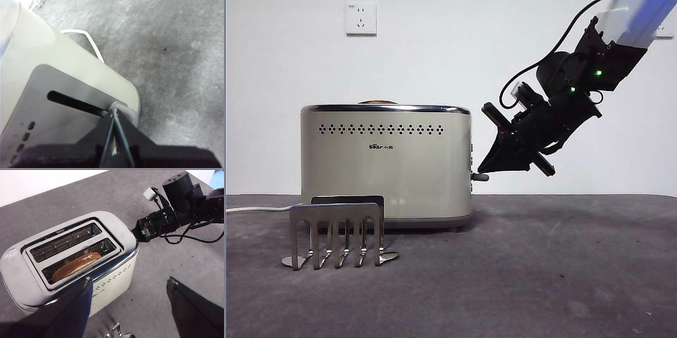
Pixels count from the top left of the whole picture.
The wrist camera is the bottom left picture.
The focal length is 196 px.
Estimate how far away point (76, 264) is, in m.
0.366
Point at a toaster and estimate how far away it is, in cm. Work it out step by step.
Position in the image: (114, 275)
Endpoints: (11, 297), (137, 242)
Size in the image = √((137 - 11)² + (297 - 242)²) = 137 px
Real size ≈ 24.5 cm
Distance = focal length · real size / size in the image = 196 · 24.5 / 137 = 35.1 cm
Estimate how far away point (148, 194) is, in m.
0.490
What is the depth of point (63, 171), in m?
0.755
